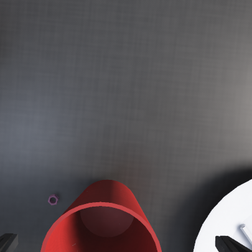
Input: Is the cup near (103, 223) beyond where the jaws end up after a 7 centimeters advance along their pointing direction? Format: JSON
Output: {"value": true}
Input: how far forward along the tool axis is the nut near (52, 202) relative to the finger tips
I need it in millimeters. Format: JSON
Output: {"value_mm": 165}
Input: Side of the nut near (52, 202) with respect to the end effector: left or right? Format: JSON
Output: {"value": "left"}
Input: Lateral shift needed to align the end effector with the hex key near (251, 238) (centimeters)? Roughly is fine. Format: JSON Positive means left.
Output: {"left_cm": -14}
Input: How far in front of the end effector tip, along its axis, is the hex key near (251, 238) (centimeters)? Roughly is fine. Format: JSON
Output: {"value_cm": 15}
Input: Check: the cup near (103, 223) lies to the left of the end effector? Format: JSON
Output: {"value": true}
